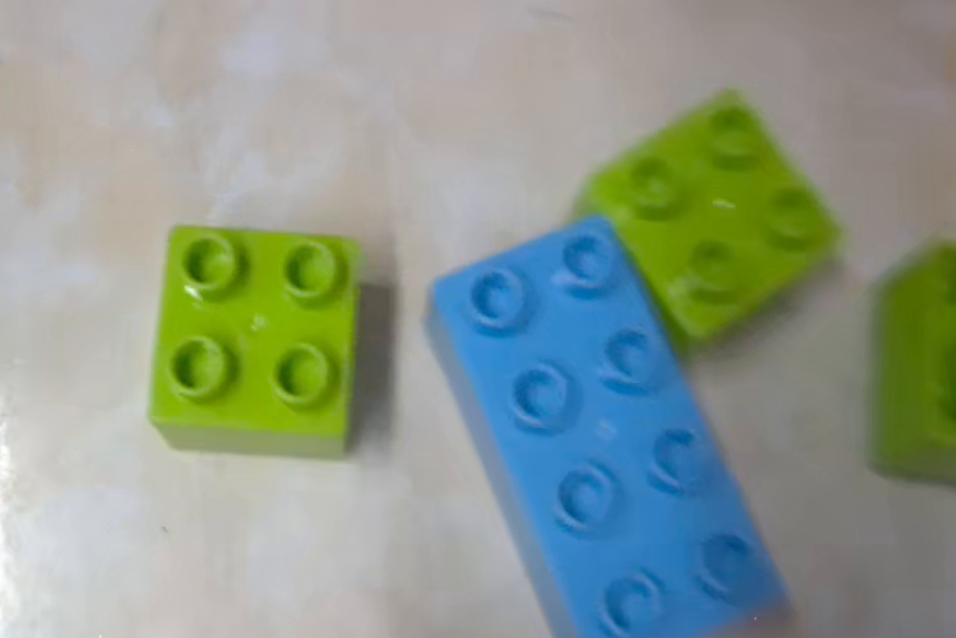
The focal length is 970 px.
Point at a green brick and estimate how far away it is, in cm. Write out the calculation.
Pixel: (258, 315)
Endpoints: (157, 335), (353, 349)
Size in the image = √((353 − 157)² + (349 − 335)²) = 196 px
Real size ≈ 3.1 cm
Depth = focal length × real size ÷ size in the image = 970 × 3.1 ÷ 196 = 15.3 cm
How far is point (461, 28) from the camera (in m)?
0.19
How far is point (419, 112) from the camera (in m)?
0.19
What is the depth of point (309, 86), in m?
0.19
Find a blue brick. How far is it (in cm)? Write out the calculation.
Pixel: (625, 508)
Endpoints: (498, 491), (695, 405)
Size in the image = √((695 − 498)² + (491 − 405)²) = 215 px
Real size ≈ 3.3 cm
Depth = focal length × real size ÷ size in the image = 970 × 3.3 ÷ 215 = 14.9 cm
